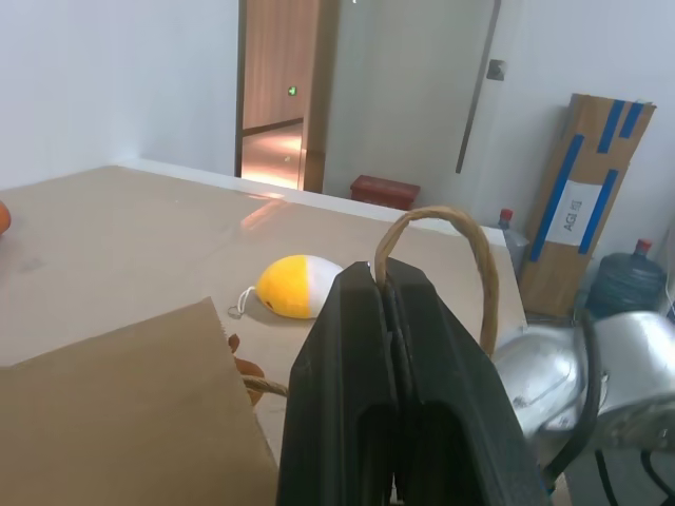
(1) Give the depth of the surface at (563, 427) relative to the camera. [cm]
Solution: 20.6 centimetres
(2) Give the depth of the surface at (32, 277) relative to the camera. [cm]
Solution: 42.8 centimetres
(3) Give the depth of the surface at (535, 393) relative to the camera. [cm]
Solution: 20.6 centimetres
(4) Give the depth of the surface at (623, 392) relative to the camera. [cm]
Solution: 20.9 centimetres
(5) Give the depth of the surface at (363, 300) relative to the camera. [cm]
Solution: 7.3 centimetres
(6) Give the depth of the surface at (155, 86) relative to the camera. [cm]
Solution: 87.7 centimetres
